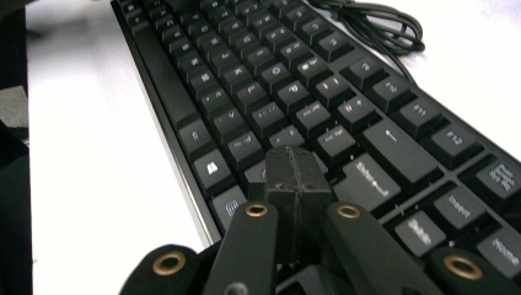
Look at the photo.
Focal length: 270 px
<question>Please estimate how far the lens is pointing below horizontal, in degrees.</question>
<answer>57 degrees.</answer>
